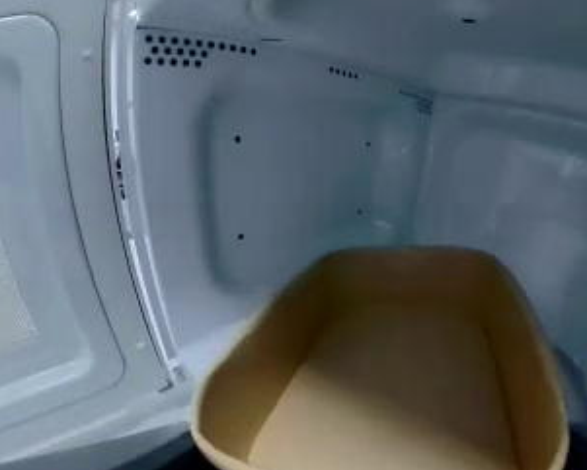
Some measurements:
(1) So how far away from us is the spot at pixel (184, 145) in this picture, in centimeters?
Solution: 15.4
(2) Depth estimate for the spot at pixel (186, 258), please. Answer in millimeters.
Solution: 171
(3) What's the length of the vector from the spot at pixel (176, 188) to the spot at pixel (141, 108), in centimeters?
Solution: 4.3
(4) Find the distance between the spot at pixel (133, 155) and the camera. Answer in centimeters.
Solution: 14.5
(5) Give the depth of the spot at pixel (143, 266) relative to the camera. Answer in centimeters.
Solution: 16.2
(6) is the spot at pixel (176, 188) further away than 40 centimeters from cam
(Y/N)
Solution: N
